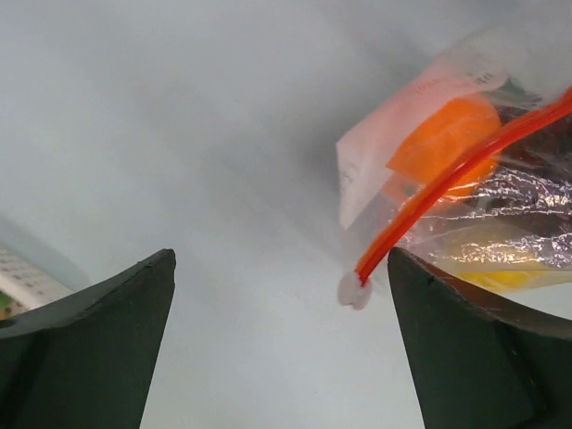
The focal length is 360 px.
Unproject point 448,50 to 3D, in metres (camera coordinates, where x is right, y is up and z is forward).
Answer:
(0.151, 0.153, 0.336)

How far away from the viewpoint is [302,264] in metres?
0.34

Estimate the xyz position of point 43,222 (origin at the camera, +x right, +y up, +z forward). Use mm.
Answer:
(-227, -8, 335)

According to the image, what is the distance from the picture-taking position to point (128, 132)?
0.33 m

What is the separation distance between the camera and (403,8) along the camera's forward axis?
0.34m

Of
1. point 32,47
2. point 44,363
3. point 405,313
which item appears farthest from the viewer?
point 32,47

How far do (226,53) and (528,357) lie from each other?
1.106ft

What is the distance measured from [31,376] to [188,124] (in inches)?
11.65

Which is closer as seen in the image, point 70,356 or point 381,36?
point 70,356

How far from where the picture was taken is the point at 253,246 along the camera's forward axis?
1.107ft

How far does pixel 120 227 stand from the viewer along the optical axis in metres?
0.34

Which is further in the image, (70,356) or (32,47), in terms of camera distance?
(32,47)

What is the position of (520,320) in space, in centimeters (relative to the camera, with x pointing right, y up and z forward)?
(5.0, -2.3, 7.7)

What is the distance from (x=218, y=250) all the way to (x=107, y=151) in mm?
138

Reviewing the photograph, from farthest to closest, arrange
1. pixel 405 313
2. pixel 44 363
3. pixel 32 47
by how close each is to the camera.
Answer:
pixel 32 47 > pixel 405 313 > pixel 44 363

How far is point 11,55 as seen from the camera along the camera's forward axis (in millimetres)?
332

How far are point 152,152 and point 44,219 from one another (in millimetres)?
119

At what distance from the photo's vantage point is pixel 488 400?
3.04 inches

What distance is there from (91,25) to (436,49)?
0.32m

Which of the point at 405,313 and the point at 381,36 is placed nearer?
the point at 405,313

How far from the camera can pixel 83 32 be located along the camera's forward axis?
33.2cm

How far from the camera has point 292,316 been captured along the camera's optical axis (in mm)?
339

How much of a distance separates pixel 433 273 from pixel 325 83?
0.867ft
